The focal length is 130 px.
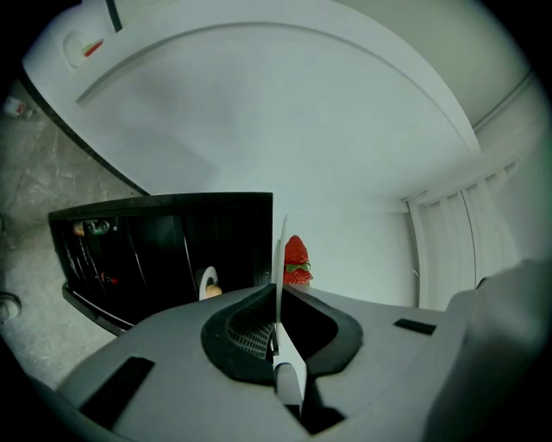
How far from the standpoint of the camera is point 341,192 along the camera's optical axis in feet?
3.253

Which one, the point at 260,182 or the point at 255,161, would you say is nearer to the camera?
the point at 255,161

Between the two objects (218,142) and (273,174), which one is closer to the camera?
(218,142)

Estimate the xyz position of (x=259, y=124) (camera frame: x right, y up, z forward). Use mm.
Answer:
(-72, 385, 450)

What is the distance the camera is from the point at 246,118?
41.8 cm

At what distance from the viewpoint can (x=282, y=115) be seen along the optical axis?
41.1 centimetres

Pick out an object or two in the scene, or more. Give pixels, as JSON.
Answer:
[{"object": "strawberry", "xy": [296, 261]}]

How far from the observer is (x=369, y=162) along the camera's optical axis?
628mm

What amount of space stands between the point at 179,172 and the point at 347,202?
126.7cm

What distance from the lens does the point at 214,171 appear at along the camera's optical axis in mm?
711

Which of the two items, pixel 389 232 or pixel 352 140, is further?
pixel 389 232

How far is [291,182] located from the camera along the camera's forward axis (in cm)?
87.1

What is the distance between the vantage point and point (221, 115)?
1.273 feet

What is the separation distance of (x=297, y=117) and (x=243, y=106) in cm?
20.2

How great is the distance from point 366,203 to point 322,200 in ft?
1.573

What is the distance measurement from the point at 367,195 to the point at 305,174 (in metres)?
0.685

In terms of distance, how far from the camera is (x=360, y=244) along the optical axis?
3.325 ft

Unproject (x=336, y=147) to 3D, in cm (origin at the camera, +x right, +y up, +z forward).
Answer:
(28.9, 35.8, 55.1)
